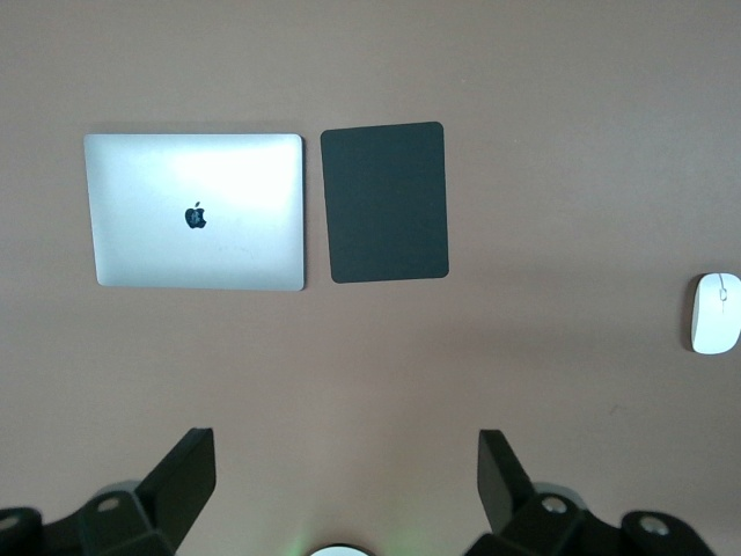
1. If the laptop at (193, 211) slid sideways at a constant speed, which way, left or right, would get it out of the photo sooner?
Left.
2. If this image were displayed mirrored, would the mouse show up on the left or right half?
Left.
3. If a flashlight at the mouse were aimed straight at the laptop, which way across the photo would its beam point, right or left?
Left.
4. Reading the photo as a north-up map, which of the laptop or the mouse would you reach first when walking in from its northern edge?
The laptop.
